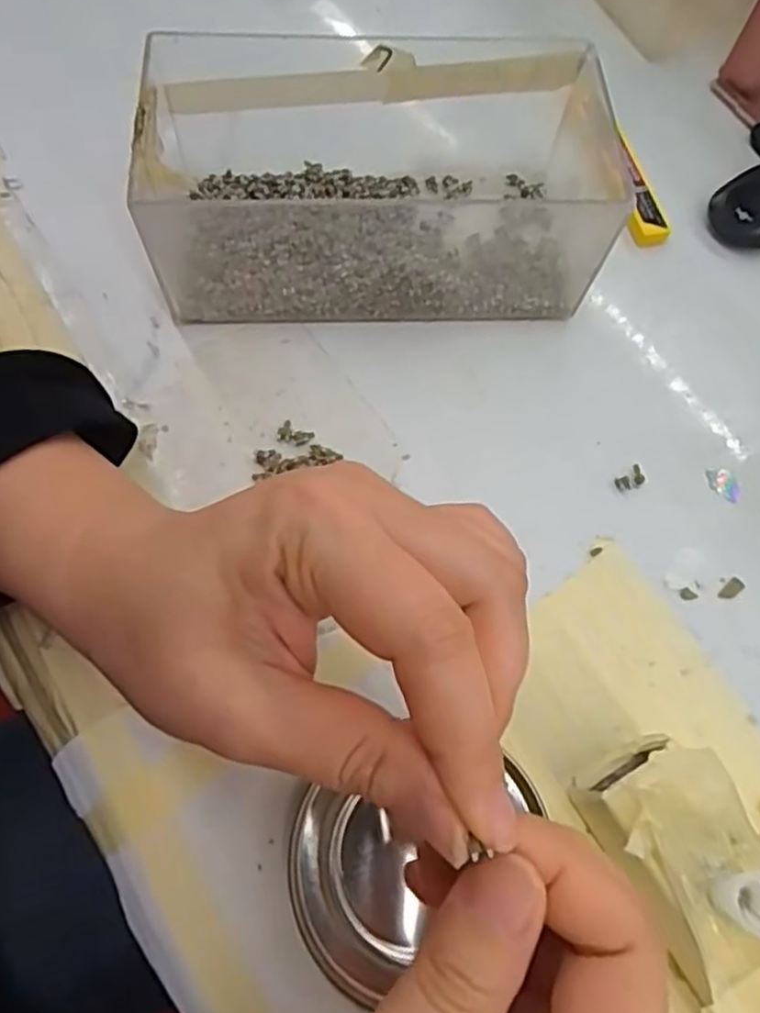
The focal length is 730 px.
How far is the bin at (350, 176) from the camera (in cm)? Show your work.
Edge pixels: (128, 183), (633, 186)
Actual size ≈ 21.4 cm
Apparent size = √((633 − 128)² + (186 − 183)²) = 505 px
Distance = focal length × actual size ÷ apparent size = 730 × 21.4 ÷ 505 = 30.9 cm
